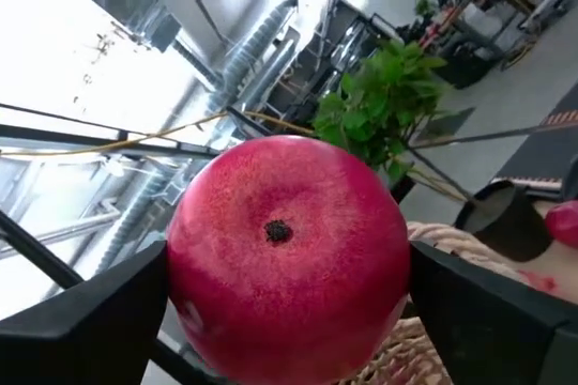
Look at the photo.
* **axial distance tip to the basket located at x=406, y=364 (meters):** 0.195
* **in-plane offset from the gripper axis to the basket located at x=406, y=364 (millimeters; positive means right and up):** 151, -252
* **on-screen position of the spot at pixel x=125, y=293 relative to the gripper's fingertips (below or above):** below
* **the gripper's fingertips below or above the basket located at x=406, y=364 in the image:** above
